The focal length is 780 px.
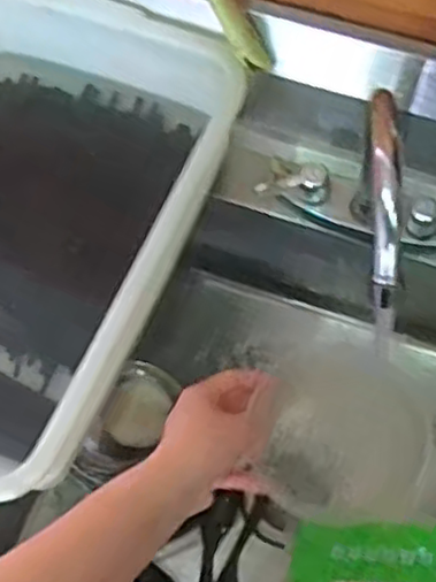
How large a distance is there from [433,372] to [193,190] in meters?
0.335

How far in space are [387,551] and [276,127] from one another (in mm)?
386

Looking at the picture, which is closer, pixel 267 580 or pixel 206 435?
pixel 206 435

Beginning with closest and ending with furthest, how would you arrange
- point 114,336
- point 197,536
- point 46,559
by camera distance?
1. point 46,559
2. point 114,336
3. point 197,536

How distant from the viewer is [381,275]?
1.548ft

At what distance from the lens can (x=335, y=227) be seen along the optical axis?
701mm

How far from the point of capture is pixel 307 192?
0.668 m

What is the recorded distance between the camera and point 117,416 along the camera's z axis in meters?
0.740

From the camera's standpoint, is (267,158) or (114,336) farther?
(267,158)

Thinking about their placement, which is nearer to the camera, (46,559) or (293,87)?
(46,559)

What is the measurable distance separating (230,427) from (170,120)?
0.329m

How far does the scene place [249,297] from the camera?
0.848 m

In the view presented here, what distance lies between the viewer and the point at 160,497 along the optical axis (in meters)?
0.470

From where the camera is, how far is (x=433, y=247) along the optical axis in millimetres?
668

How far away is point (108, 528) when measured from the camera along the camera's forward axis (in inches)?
17.63

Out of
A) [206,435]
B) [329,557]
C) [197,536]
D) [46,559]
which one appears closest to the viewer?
[46,559]

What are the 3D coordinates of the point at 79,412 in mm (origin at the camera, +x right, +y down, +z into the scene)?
(-96, 85, 551)

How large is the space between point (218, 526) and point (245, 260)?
27.7 cm

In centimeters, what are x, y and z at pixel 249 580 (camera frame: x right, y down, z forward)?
(3.0, 28.6, 75.2)

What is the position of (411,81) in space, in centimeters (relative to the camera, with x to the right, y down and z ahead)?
(16.4, -17.8, 65.6)

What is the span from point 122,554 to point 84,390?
0.437 feet

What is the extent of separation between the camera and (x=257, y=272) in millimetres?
843

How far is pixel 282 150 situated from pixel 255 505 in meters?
0.351
